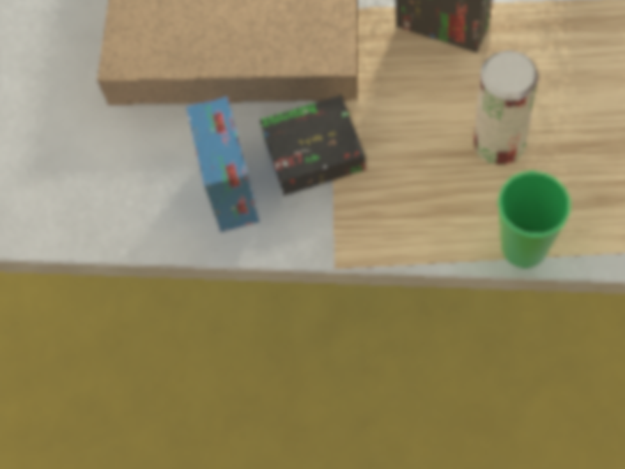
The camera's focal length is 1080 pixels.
What distance is the cup seen at column 531, row 212 from the camera at? Reply in plain English. Estimated at 1.010 m.
Tell which is farther away: the box seen at column 233, row 1 or the can seen at column 504, row 106. Reply in plain English. I think the box.
Compared with the spot at pixel column 221, row 44, is the spot at pixel column 295, row 295 closer to the camera? True or false? false
How far does the camera sit from the spot at pixel column 244, row 100? Reply in plain English. Depth: 1.113 m.
is the spot at pixel column 315, row 203 further away than 2 m from cam
True or false? false
Q: distance between the cup seen at column 531, row 212 and the box seen at column 233, row 1? Reply in plain English. ~0.380 m
